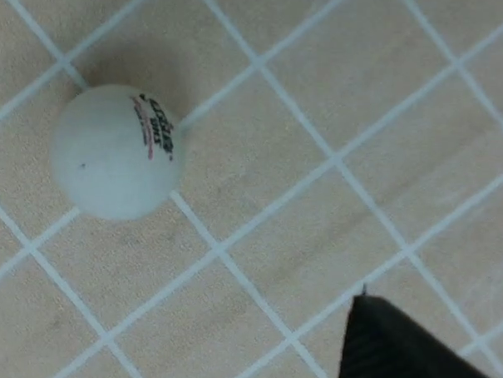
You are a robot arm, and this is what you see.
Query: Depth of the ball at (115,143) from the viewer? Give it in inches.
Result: About 8.0 inches.
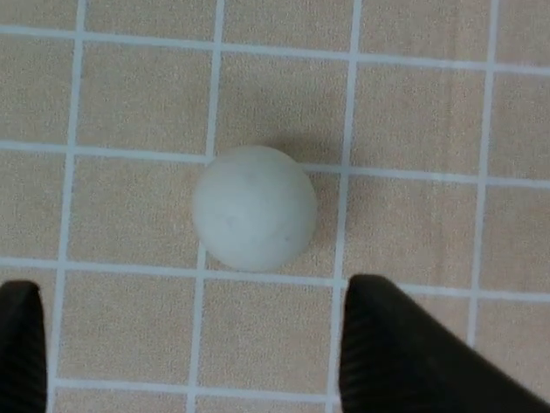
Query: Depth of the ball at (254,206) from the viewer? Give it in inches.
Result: About 9.4 inches.
